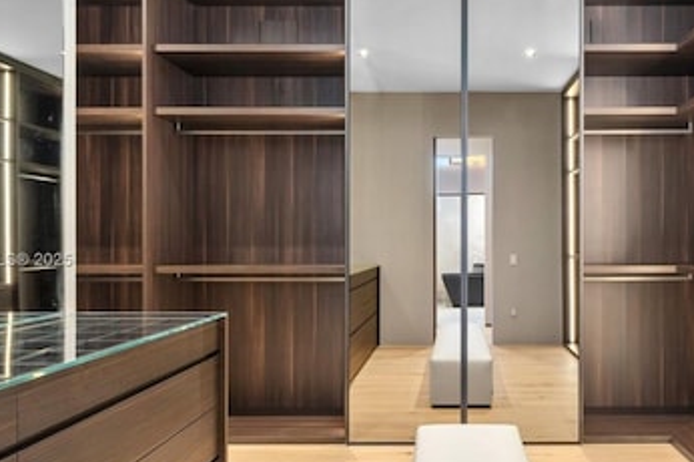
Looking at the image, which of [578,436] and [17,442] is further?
[578,436]

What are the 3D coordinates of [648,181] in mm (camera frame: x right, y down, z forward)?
(1977, -327, 3922)

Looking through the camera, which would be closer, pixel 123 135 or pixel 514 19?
pixel 514 19

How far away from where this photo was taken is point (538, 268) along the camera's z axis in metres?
3.72

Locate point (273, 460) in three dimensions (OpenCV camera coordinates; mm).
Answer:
(-384, 1262, 3553)

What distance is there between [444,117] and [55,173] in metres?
2.06

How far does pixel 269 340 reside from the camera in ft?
14.4

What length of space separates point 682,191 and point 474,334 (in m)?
1.68

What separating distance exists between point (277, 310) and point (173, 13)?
1.96m

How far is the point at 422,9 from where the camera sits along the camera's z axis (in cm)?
381

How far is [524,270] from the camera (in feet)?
12.2

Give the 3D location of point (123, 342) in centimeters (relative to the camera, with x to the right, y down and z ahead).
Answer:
(-57, 30, 178)

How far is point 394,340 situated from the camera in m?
3.87

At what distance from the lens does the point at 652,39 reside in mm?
3925

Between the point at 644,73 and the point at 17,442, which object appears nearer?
the point at 17,442

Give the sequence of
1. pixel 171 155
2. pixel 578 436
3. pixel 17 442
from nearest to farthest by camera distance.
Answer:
pixel 17 442 → pixel 578 436 → pixel 171 155

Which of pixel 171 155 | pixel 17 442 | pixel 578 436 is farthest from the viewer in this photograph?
pixel 171 155

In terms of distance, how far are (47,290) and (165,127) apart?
1.71 metres

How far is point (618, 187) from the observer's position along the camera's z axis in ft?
13.0

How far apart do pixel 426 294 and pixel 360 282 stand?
0.40 m

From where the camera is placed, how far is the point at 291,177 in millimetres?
4363

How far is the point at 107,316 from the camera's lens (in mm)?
2401

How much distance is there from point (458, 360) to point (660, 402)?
143 cm
